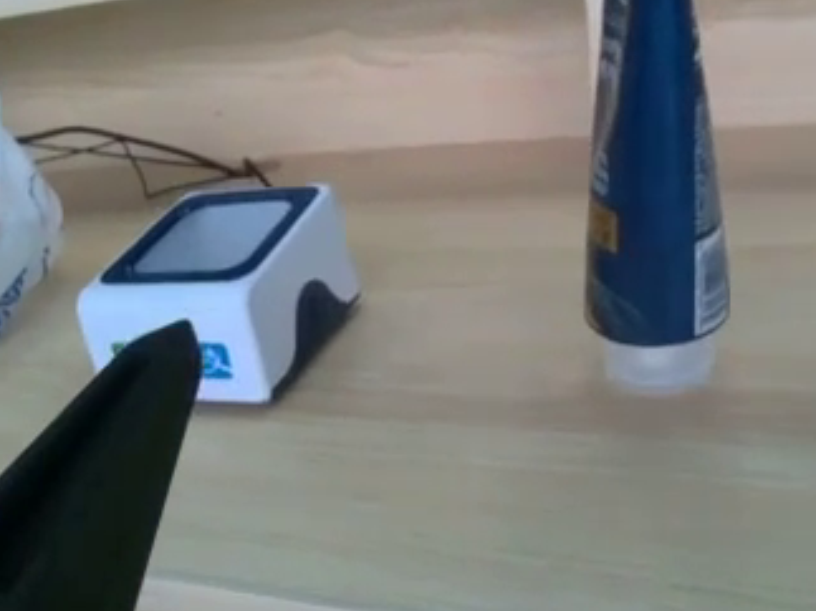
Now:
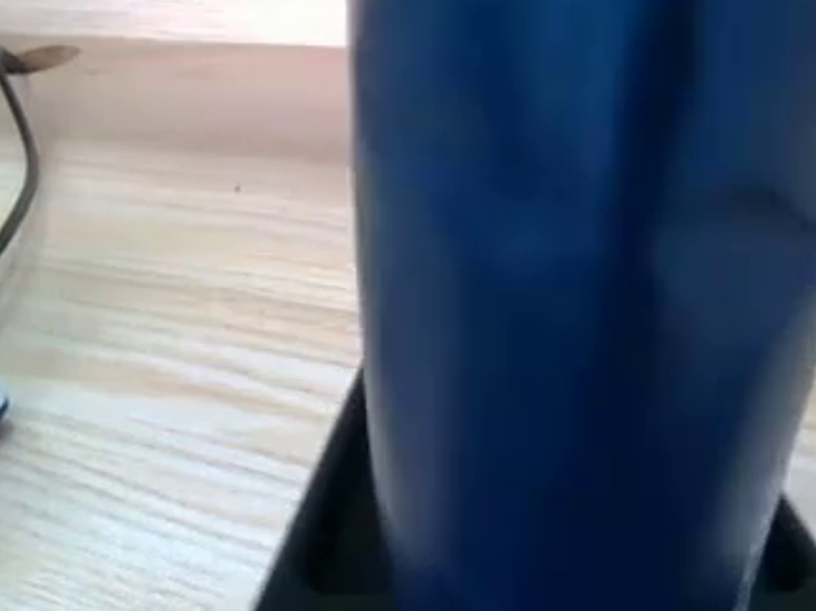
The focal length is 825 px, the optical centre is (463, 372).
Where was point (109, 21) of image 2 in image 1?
[305, 142]
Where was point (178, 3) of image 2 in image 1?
[354, 126]
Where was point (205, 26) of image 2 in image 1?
[372, 139]
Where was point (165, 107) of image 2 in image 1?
[363, 182]
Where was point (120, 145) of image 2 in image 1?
[344, 201]
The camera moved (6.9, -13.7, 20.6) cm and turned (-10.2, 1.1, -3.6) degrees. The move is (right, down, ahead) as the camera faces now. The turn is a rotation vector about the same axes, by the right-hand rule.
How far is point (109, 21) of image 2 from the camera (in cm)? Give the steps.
Same point in image 1: (305, 142)
Lens distortion: small
Corrected for the turn = (305, 142) rotated by (10.2, -1.1, 3.6) degrees = (297, -39)
Disparity in x = 297 - 109 = 188 px
Pixels from centre = 297 - 463 = -166 px
Depth = (focal length * move right - pixels from centre * move ahead) / disparity = (825 * 6.9 - (-166) * 20.6) / 188 = (5692.5 - (-3419.6)) / 188 = 9112.1 / 188 = 48.5 cm
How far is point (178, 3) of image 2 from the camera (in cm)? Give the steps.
Same point in image 1: (354, 126)
Lens distortion: small
Corrected for the turn = (354, 126) rotated by (10.2, -1.1, 3.6) degrees = (351, -53)
Disparity in x = 351 - 178 = 173 px
Pixels from centre = 351 - 463 = -112 px
Depth = (focal length * move right - pixels from centre * move ahead) / disparity = (825 * 6.9 - (-112) * 20.6) / 173 = (5692.5 - (-2307.2)) / 173 = 7999.7 / 173 = 46.2 cm
